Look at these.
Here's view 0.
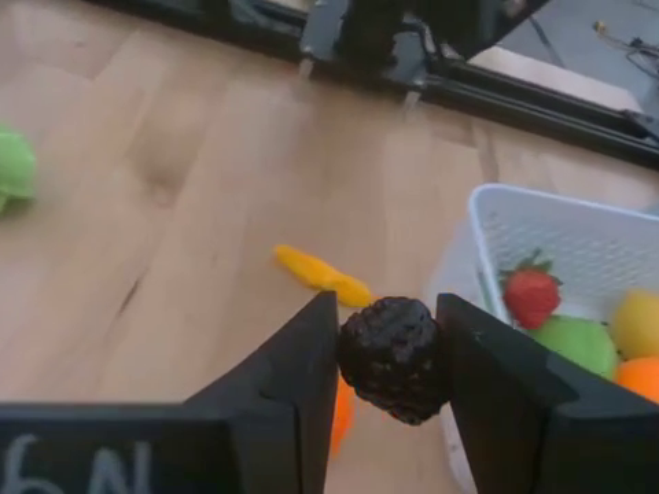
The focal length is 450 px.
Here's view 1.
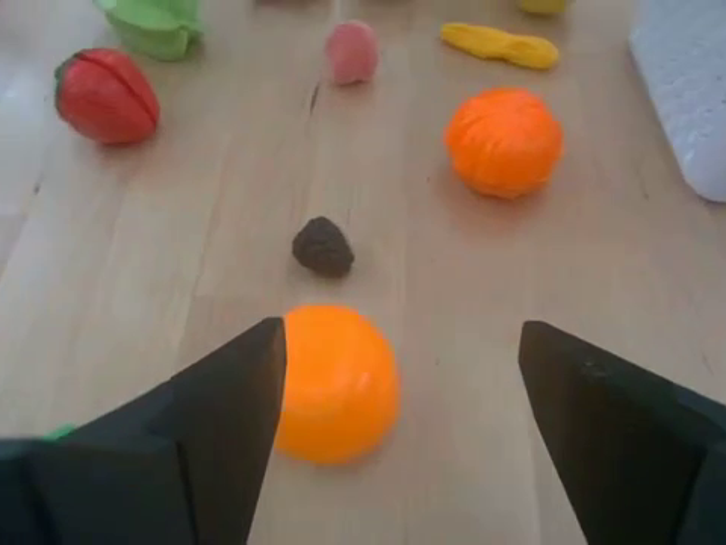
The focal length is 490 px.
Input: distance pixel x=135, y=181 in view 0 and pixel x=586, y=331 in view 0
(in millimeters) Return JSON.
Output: {"result_mm": 291}
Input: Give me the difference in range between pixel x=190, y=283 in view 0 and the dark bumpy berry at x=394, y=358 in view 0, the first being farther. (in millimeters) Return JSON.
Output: {"result_mm": 164}
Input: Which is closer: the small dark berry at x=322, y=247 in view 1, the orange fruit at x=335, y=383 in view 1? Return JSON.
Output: {"result": "orange fruit"}
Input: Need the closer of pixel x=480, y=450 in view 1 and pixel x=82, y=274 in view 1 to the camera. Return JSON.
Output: {"result": "pixel x=480, y=450 in view 1"}
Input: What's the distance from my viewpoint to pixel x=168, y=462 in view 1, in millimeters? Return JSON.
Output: {"result_mm": 57}
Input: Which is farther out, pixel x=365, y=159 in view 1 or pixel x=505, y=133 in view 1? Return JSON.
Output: {"result": "pixel x=365, y=159 in view 1"}
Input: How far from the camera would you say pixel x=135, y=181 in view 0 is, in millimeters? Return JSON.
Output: {"result_mm": 290}
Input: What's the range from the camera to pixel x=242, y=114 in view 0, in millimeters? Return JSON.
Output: {"result_mm": 364}
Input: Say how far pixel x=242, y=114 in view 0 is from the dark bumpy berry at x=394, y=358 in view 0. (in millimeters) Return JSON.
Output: {"result_mm": 314}
